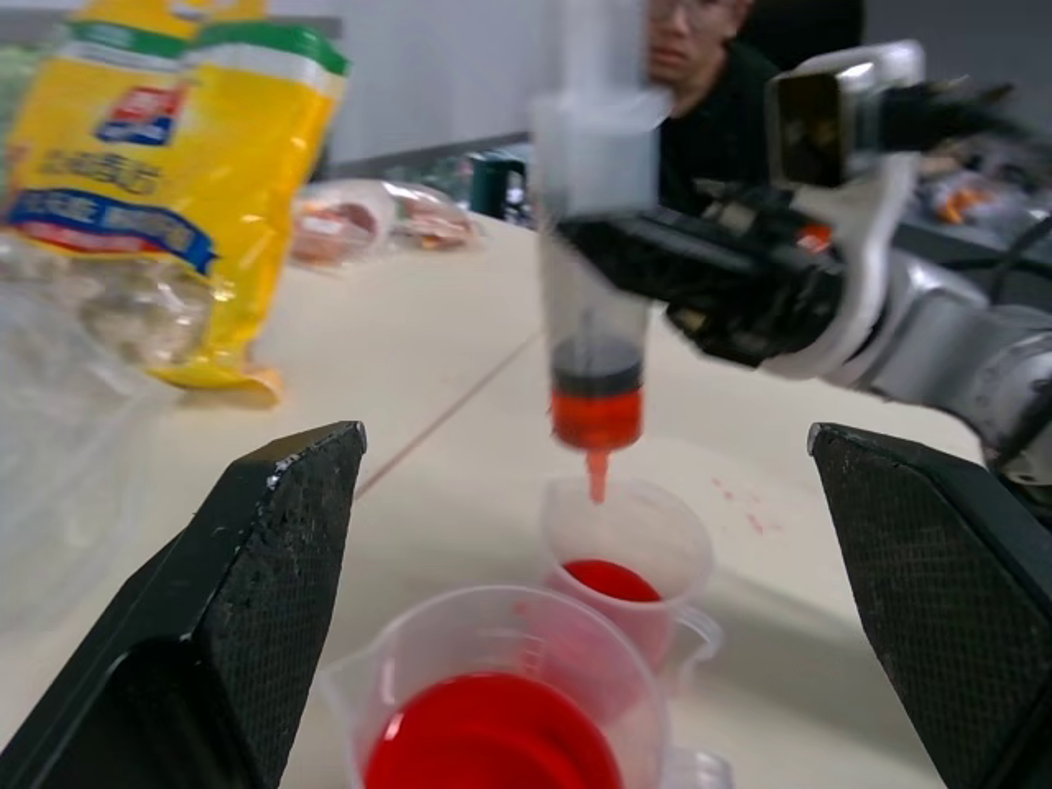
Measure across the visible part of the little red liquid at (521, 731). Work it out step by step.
Physical size ≈ 7.1 cm
Opposite edges: (385, 731), (599, 731)
Apparent size = 599 − 385 = 214 px
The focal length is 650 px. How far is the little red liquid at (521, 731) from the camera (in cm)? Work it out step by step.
Depth = focal length × physical size ÷ apparent size = 650 × 7.1 ÷ 214 = 21.6 cm
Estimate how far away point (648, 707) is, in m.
0.197
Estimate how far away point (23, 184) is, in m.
0.418
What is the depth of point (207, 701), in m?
0.058
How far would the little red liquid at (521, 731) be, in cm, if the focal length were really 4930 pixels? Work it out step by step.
Depth = focal length × physical size ÷ apparent size = 4930 × 7.1 ÷ 214 = 163.6 cm
